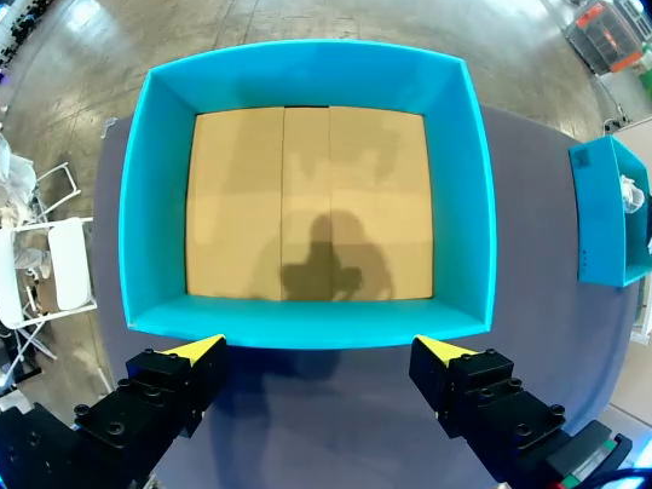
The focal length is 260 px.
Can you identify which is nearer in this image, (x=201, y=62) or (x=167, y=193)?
(x=201, y=62)

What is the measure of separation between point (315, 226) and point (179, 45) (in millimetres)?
1673

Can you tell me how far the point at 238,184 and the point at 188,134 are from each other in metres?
0.117

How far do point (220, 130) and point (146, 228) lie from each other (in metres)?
0.184

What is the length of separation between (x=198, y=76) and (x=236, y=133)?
0.110 metres

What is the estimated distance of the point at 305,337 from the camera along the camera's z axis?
0.691 feet

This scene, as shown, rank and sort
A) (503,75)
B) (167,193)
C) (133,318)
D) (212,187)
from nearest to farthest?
(133,318) → (167,193) → (212,187) → (503,75)

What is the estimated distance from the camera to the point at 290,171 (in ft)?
1.103

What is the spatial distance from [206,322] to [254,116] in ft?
0.940

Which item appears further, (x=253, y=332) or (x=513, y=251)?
(x=513, y=251)

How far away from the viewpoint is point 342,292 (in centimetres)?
33.9

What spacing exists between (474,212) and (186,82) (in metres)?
0.372

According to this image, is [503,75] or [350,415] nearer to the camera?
[350,415]

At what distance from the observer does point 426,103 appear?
0.305 metres

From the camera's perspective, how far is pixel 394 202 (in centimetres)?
34.1

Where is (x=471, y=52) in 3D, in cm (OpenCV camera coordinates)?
(98.3, -128.0, 114.2)

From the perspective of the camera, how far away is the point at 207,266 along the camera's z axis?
0.334m

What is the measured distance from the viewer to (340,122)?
337 mm

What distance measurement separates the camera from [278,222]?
0.337 metres

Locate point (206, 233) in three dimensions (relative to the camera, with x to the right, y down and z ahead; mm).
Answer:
(-169, -16, 334)

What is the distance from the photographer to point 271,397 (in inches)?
13.48

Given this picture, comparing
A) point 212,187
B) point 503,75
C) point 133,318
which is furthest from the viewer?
point 503,75

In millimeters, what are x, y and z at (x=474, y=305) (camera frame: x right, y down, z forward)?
(157, 64, 231)
